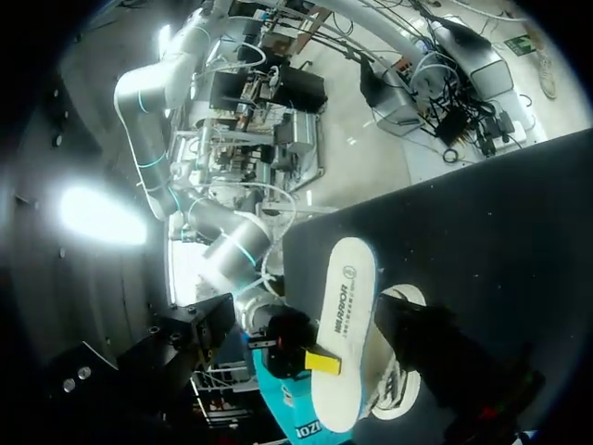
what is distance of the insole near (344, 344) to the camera 0.166 m.
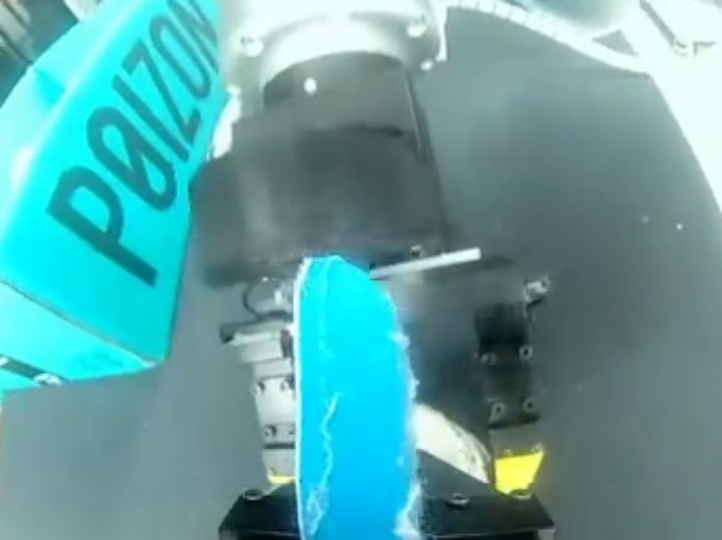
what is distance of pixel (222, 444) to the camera 0.269 m.
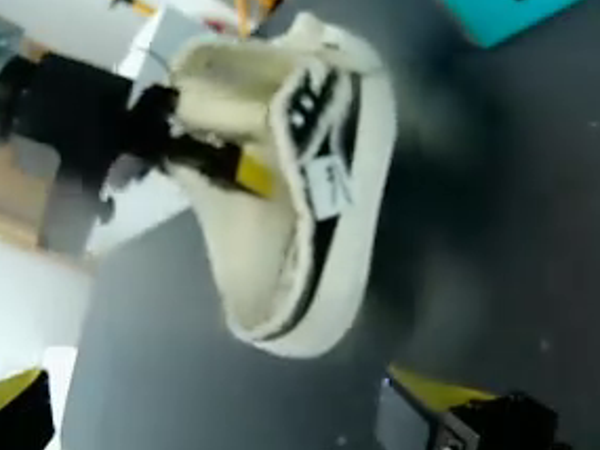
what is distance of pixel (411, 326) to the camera 0.273 m.
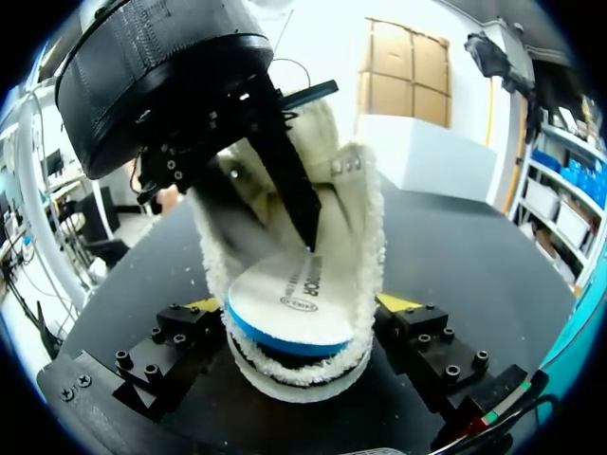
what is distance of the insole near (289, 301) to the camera 0.081 m.
